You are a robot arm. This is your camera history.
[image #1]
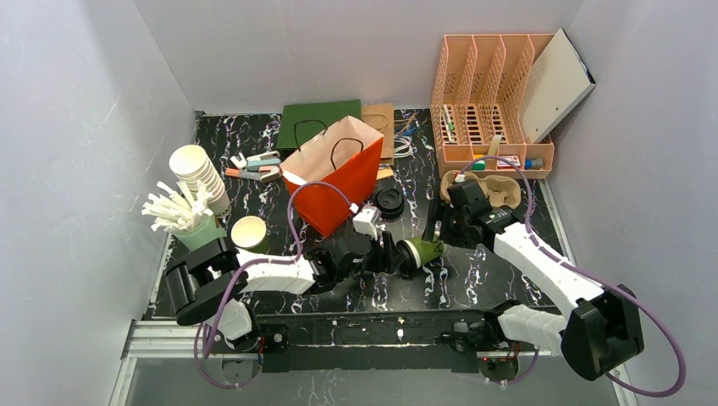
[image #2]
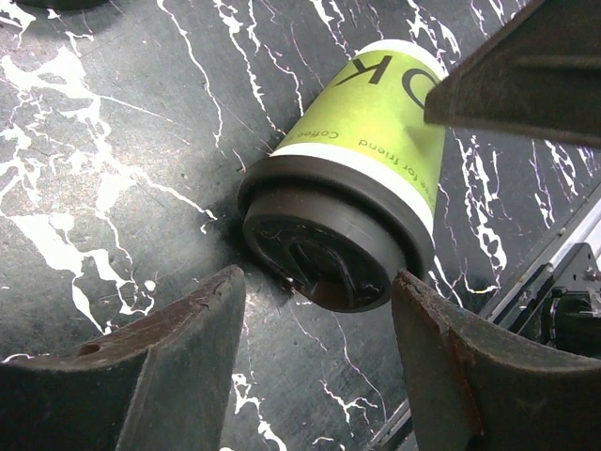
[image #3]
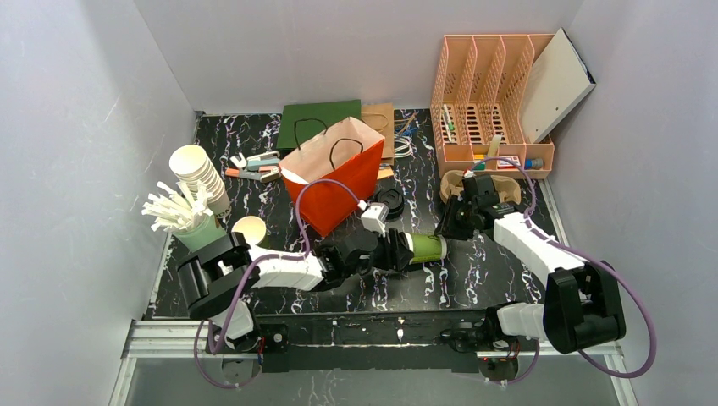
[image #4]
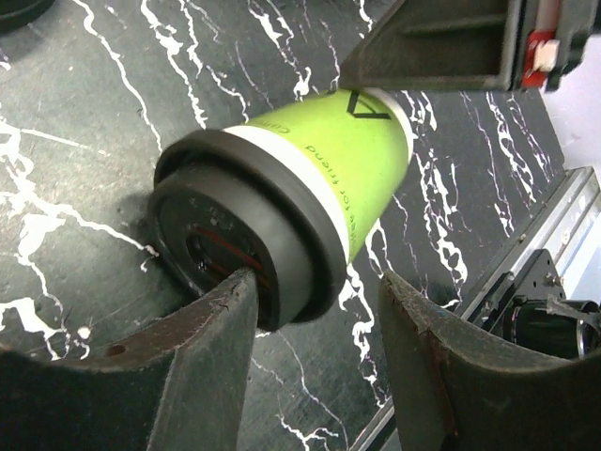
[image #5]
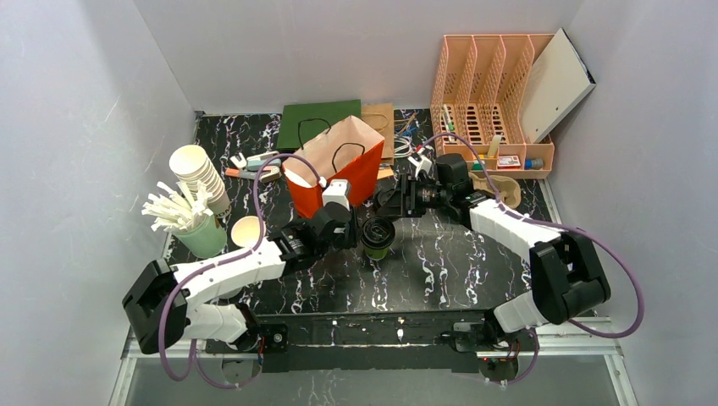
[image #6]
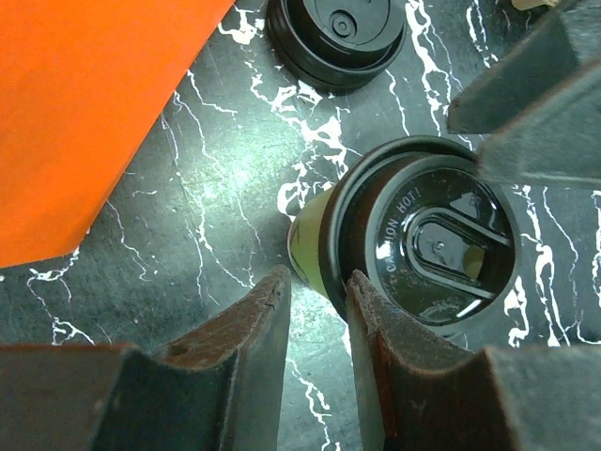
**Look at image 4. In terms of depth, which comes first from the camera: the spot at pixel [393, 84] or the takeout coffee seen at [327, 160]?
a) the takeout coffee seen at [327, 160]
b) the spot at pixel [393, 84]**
a

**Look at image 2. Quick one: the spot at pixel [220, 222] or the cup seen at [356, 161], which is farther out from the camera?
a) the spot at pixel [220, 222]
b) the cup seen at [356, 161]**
a

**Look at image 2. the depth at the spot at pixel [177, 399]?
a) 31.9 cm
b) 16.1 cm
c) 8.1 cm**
c

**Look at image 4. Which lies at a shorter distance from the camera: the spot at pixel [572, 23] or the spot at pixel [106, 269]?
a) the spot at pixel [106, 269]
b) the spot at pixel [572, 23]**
b

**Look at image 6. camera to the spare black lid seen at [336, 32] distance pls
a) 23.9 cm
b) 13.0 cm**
a

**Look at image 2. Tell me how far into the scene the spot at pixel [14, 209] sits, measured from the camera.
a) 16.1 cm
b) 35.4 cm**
a

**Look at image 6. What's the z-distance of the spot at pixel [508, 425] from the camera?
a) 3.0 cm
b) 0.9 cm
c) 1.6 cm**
a

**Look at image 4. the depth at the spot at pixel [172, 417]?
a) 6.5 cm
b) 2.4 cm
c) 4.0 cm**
a

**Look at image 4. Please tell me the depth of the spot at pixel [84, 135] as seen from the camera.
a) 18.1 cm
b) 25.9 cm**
a

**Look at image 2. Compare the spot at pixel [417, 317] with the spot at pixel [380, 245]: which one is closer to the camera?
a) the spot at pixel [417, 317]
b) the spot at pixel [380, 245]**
a

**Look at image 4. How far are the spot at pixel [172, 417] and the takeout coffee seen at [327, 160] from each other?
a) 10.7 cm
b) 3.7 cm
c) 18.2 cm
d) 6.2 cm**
a

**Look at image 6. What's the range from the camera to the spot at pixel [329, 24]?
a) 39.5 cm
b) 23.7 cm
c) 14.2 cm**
b

